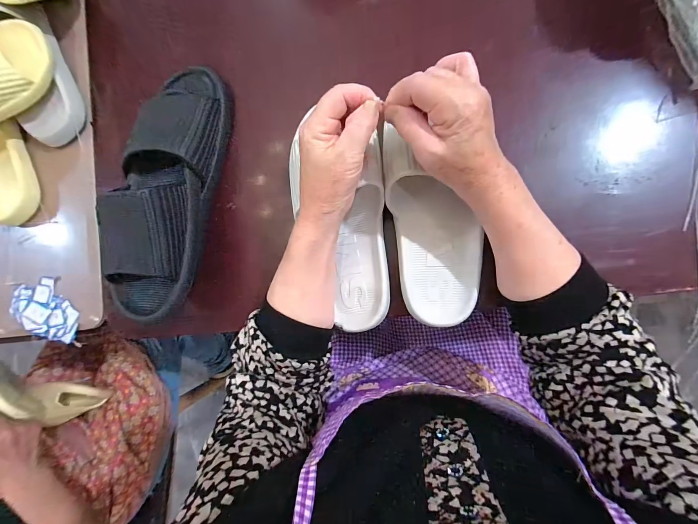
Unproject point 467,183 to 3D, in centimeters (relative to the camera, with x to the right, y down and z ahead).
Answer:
(10.0, -6.6, 26.5)

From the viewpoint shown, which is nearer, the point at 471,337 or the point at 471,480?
the point at 471,480

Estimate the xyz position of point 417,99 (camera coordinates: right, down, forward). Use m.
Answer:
(0.052, -0.124, 0.243)

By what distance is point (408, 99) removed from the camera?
0.813 feet

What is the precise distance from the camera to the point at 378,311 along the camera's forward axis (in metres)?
0.35

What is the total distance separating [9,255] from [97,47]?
1.083 feet

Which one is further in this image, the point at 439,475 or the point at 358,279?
the point at 358,279

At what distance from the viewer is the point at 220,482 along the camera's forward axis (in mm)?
227

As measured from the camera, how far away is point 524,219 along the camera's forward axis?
0.28 m

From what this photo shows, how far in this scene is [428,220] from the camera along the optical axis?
345mm

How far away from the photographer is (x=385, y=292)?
355 mm

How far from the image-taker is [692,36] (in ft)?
1.03

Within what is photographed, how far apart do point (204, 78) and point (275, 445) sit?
42.5 centimetres

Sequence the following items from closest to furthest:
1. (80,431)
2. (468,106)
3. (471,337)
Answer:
(468,106) → (471,337) → (80,431)

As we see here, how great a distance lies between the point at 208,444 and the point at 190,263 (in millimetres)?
185

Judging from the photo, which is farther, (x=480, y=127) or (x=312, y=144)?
(x=312, y=144)

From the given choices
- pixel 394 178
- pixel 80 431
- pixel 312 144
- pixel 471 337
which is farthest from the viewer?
pixel 80 431

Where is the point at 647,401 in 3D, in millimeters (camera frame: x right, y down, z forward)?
(224, 105, 238)

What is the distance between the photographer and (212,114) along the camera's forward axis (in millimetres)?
383

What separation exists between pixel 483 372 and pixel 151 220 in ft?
1.63

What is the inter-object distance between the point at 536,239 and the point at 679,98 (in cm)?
24.2

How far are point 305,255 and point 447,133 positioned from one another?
0.516 ft

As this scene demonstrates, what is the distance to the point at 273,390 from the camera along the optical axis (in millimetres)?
311
